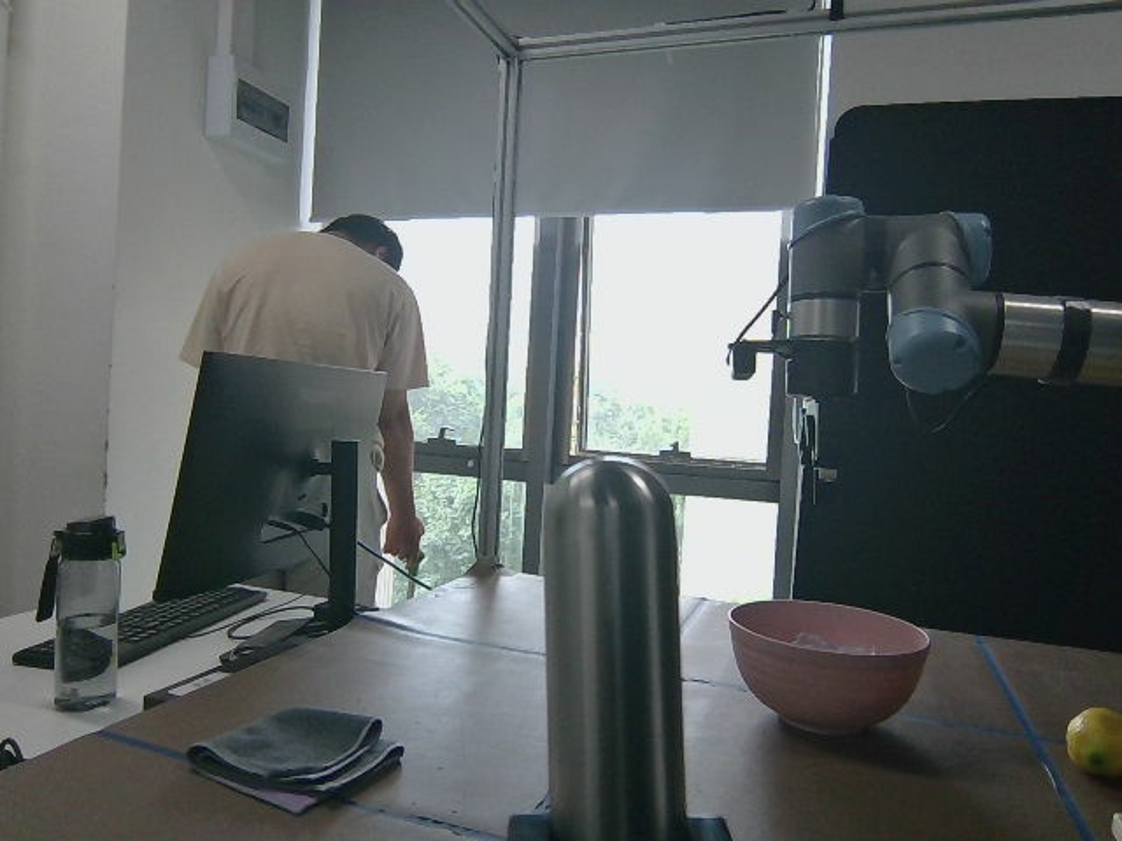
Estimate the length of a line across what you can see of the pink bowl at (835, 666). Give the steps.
Physical size ≈ 16.7 cm
Opposite edges: (735, 656), (917, 679)
Size in the image = √((917 - 735)² + (679 - 656)²) = 183 px
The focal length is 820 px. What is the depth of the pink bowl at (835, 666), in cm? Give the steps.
Distance from the camera = focal length × physical size / size in the image = 820 × 16.7 / 183 = 74.8 cm
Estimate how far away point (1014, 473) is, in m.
2.020
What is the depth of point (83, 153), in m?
2.119
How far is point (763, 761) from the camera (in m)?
0.725
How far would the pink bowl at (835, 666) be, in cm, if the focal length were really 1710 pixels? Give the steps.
Distance from the camera = focal length × physical size / size in the image = 1710 × 16.7 / 183 = 156.0 cm
